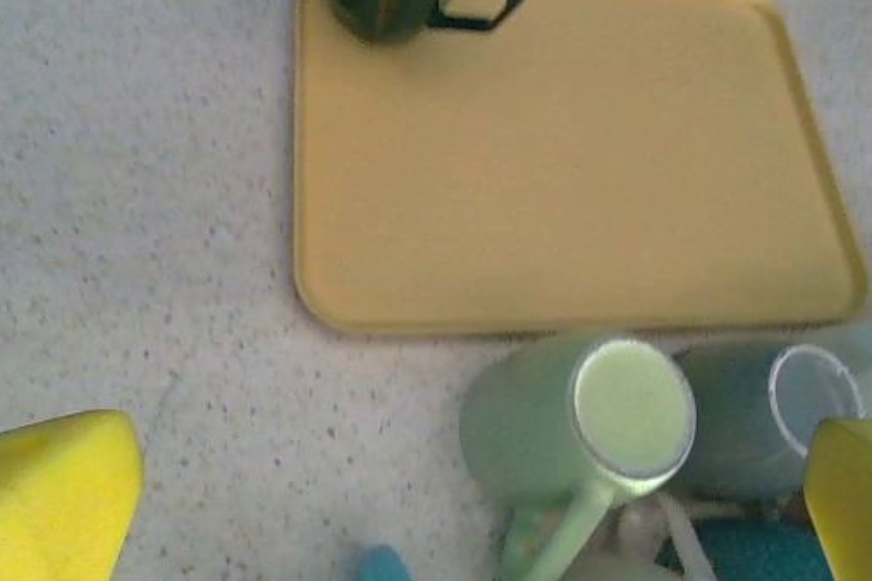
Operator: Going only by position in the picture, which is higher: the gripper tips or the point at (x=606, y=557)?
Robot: the gripper tips
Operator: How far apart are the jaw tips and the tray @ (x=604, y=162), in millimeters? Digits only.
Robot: 360
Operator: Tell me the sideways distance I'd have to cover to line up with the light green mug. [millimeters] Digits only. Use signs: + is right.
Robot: +41
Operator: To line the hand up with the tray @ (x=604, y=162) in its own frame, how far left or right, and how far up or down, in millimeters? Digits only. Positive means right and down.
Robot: (+86, +100)
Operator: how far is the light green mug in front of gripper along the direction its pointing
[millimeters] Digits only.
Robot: 123
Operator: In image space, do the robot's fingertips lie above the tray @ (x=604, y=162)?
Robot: no
